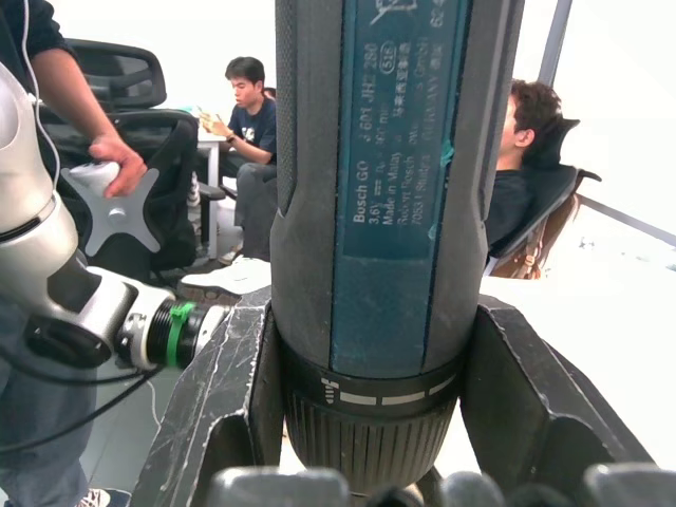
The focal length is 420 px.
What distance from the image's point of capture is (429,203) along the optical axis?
60 mm

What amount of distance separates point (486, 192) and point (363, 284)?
0.077ft

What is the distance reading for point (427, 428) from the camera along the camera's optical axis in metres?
0.079

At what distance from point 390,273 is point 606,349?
0.587 meters

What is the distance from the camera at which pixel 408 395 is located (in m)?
0.072

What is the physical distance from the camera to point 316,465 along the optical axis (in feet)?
0.276

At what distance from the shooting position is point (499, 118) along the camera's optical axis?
0.201 ft

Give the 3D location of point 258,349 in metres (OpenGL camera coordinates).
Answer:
(-0.013, -0.016, -0.065)

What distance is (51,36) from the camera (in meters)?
0.720

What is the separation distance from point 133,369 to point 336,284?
345 mm

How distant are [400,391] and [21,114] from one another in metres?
0.295

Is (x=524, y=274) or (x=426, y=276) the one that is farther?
(x=524, y=274)

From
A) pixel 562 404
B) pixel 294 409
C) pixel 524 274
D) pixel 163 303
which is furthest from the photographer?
pixel 524 274

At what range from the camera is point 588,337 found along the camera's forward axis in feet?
1.804

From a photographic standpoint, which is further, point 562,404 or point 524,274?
point 524,274

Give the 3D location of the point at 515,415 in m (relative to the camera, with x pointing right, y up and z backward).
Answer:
(0.027, -0.026, -0.063)

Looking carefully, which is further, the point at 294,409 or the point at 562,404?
the point at 294,409

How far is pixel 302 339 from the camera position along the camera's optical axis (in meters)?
0.070

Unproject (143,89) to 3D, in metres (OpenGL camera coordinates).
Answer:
(-0.525, 0.423, -1.107)

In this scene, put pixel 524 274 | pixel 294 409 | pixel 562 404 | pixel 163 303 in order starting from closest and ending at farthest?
pixel 562 404 < pixel 294 409 < pixel 163 303 < pixel 524 274

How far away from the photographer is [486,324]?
2.91 inches

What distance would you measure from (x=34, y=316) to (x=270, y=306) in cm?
31.5

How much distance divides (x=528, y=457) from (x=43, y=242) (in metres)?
0.323
